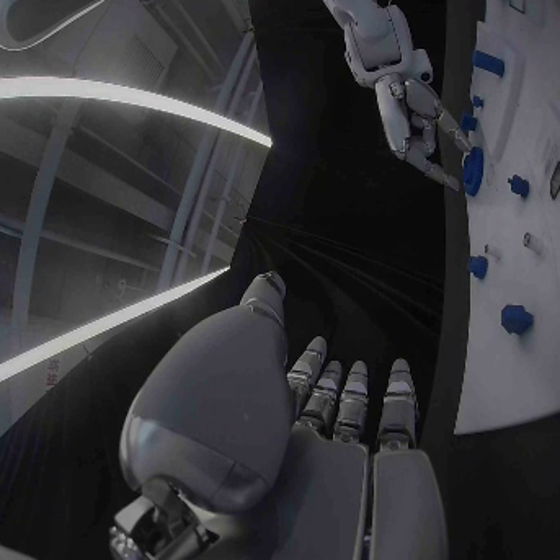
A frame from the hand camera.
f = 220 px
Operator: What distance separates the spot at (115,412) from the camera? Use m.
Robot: Maybe 0.547 metres.
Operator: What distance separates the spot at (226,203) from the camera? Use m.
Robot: Maybe 2.654 metres.
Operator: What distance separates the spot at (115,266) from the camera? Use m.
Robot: Maybe 1.868 metres.
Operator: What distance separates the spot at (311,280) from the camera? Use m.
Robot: Maybe 1.154 metres.
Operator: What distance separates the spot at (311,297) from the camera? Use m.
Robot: Maybe 1.107 metres.
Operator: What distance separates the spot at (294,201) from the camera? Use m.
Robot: Maybe 1.409 metres.
